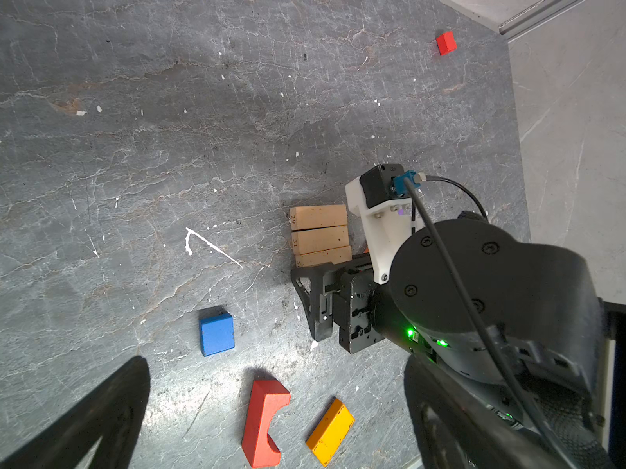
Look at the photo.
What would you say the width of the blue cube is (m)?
0.031 meters
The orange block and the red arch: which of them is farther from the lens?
the orange block
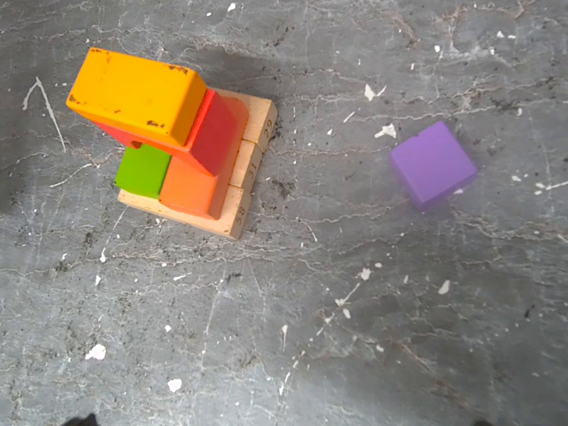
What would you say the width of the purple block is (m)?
0.031 meters
